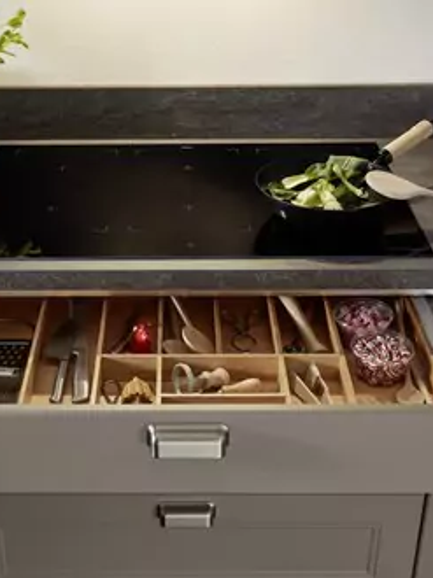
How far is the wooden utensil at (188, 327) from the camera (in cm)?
150.0
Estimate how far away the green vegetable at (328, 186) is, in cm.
154.2
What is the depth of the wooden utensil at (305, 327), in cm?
151.2
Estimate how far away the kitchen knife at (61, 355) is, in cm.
149.2
